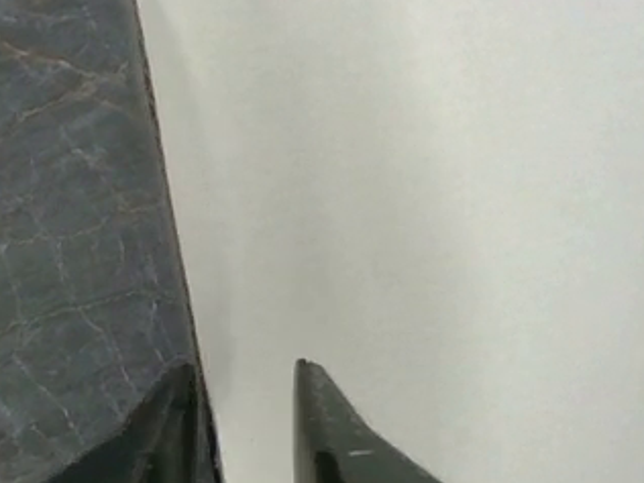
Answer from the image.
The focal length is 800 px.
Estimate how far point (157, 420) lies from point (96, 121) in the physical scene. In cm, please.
around 24 cm
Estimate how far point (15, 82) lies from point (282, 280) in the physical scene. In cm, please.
around 21 cm
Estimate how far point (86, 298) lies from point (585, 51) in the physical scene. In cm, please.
around 20 cm
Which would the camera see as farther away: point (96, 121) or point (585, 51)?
point (96, 121)
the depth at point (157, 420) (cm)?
around 11 cm
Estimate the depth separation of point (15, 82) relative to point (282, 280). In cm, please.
around 15 cm
